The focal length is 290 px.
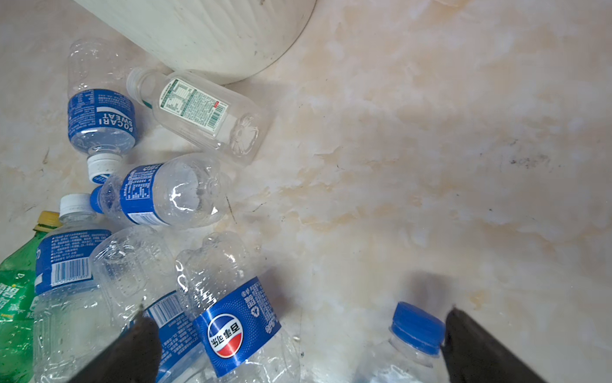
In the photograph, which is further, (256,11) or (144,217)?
(144,217)

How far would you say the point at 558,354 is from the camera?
0.209 meters

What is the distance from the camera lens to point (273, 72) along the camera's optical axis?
309mm

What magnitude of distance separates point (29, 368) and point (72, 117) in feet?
0.785

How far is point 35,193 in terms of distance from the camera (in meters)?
0.381

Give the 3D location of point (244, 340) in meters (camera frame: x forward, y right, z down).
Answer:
(0.215, -0.043, 0.096)

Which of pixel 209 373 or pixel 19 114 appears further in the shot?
pixel 19 114

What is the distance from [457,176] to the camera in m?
0.242

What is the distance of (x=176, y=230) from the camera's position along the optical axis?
31.1 centimetres

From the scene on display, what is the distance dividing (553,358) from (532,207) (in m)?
0.094

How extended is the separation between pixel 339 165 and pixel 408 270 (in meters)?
0.100

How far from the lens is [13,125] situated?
42.1 cm

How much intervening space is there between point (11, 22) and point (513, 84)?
759 mm

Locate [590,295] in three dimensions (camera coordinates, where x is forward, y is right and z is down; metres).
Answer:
(0.209, 0.192, 0.064)

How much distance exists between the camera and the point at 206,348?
0.223 metres

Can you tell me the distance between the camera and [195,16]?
0.727 feet

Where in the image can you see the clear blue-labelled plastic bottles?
(239, 321)

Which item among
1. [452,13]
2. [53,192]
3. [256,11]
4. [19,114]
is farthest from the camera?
[19,114]

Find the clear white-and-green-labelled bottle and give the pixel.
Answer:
(198, 112)
